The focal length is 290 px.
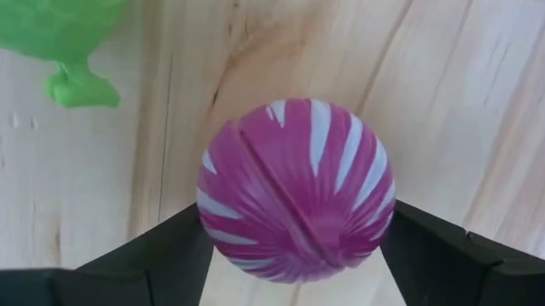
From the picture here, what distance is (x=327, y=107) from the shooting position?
76 millimetres

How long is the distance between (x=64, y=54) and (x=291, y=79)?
63 mm

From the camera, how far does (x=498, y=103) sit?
0.11m

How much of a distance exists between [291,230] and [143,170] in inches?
2.37

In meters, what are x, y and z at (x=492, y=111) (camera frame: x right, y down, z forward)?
(0.082, -0.015, 0.110)

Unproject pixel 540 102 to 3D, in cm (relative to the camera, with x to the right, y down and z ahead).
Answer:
(10.0, -1.9, 11.1)

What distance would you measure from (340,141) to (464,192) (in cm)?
8.0

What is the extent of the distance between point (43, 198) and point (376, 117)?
12.1cm

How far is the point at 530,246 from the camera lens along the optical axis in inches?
5.17

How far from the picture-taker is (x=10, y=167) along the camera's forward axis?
3.81 inches

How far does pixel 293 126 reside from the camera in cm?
7.1

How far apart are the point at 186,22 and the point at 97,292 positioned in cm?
7.7

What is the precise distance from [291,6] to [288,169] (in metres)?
0.05

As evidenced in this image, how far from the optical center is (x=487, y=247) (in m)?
0.07

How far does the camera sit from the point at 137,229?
4.28 inches

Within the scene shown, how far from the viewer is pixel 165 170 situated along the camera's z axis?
10.3cm

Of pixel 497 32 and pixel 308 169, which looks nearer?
pixel 308 169

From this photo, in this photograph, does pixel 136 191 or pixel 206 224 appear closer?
pixel 206 224

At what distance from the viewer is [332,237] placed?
7.3 cm

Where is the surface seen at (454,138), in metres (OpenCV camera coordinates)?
(0.068, -0.006, 0.111)

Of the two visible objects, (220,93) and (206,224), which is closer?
(206,224)
